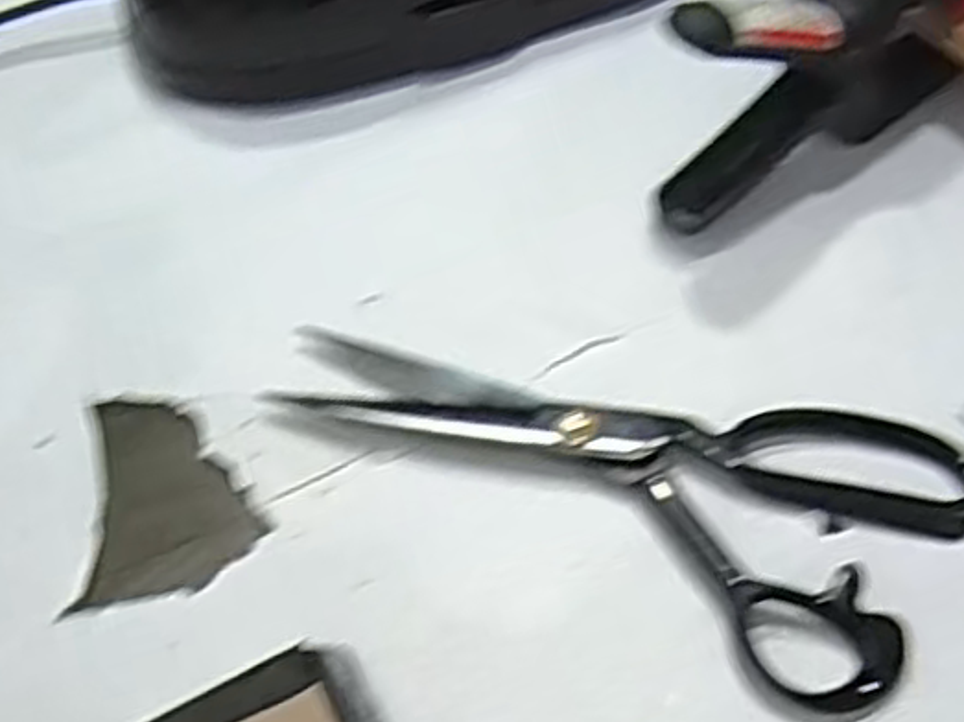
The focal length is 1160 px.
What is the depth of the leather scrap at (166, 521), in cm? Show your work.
Opposite edges: (150, 399), (150, 600)
True size ≈ 7.6 cm
Size in the image = 600 − 399 = 201 px
Depth = focal length × true size ÷ size in the image = 1160 × 7.6 ÷ 201 = 43.9 cm
